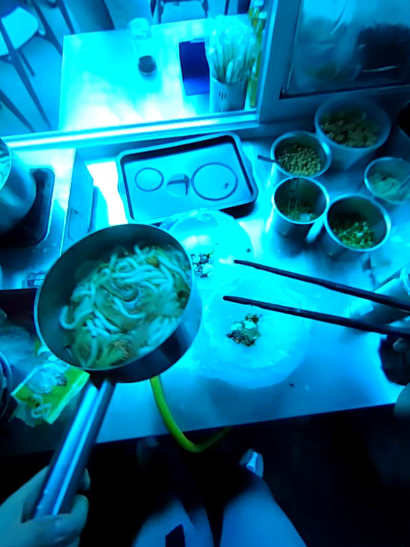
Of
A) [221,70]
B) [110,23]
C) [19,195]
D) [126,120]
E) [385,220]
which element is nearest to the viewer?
[19,195]

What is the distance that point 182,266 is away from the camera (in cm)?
37.6

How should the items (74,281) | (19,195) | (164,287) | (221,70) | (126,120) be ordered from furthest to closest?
(126,120) → (221,70) → (19,195) → (74,281) → (164,287)

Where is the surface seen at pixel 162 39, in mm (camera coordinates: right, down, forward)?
(-134, -737, 951)

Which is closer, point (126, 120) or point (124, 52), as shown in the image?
point (126, 120)

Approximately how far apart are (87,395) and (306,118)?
774 mm

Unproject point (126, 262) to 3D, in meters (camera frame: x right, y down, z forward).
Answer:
(-0.106, -0.015, 0.406)

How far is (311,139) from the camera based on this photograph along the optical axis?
73.1 centimetres

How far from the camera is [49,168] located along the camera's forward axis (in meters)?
0.640

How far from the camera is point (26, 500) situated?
0.824 feet

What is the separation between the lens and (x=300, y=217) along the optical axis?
0.721 m

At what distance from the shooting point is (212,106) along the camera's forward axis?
0.834m

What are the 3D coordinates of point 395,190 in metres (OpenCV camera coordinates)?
(0.448, -0.194, 0.709)

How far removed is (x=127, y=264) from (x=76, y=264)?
0.221 feet

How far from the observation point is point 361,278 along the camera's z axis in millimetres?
688

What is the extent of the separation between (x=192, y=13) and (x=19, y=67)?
1025 mm

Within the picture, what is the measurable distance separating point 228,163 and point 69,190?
0.384 meters

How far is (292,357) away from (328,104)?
61.5 cm

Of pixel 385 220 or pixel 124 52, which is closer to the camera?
pixel 385 220

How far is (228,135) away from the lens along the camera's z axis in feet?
2.573

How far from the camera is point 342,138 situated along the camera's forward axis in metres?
0.752

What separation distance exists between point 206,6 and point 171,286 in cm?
210.6
